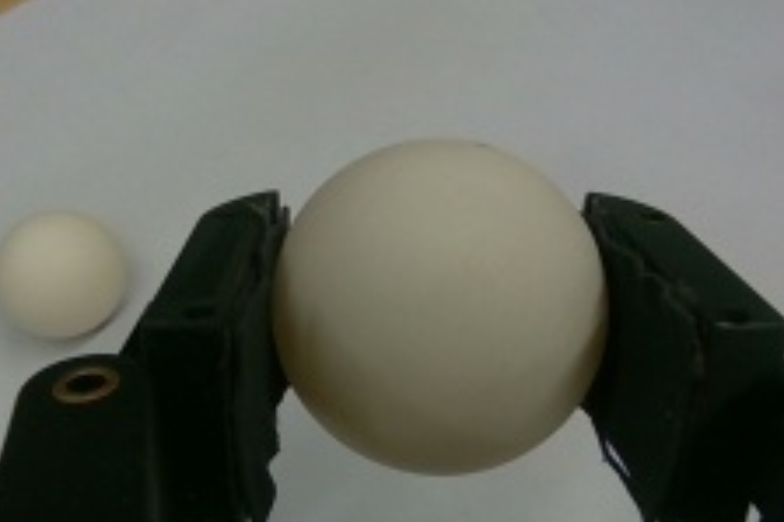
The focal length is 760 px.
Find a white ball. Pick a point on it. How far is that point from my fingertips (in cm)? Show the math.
Where the fingertips would meet: pixel (425, 282), depth ≈ 11.4 cm
White ball: pixel (57, 257), depth ≈ 22.4 cm
Forward = object depth − fingertip depth = 22.4 − 11.4 = 11.0 cm
Right of the fingertips ≈ -9.9 cm
Down from the fingertips ≈ 0.0 cm
Straight-line distance = √(forward² + right² + down²) = √(11.0² + (-9.9)² + 0.0²) = 14.8 cm
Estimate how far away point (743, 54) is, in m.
0.316
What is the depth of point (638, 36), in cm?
32.4
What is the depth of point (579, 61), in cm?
31.6
